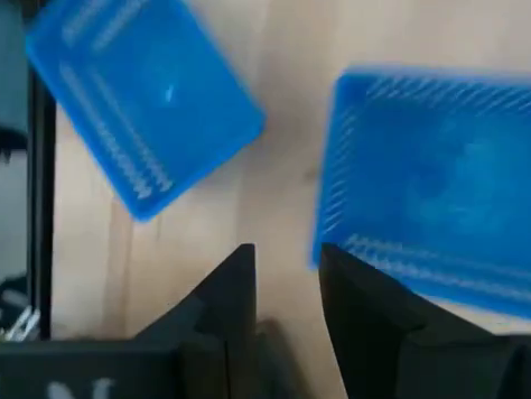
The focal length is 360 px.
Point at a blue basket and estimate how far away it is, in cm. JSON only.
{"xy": [158, 104], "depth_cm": 29.2}
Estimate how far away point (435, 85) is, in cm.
19.6
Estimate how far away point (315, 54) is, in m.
0.247
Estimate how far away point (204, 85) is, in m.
0.276
